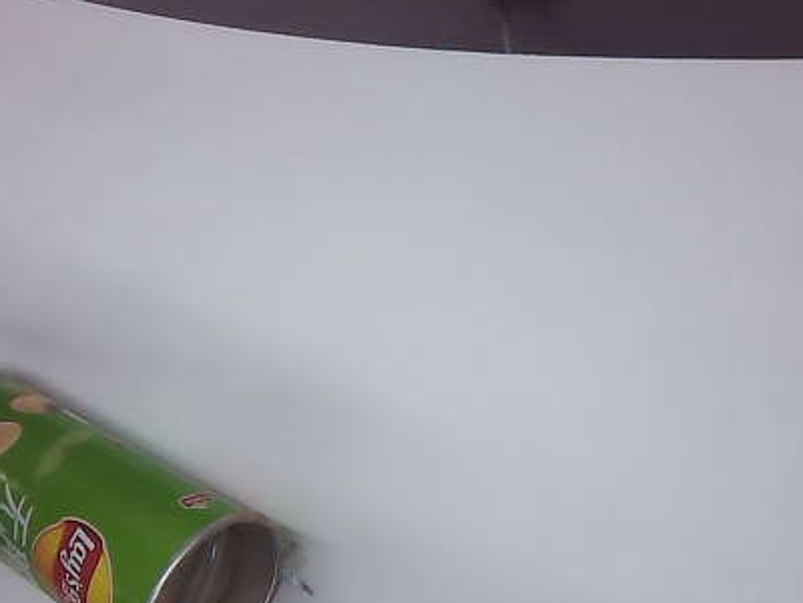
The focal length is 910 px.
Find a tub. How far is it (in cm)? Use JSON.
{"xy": [39, 503], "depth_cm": 33.2}
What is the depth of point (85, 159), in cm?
49.3
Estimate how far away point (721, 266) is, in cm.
35.7
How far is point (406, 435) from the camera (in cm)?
37.7
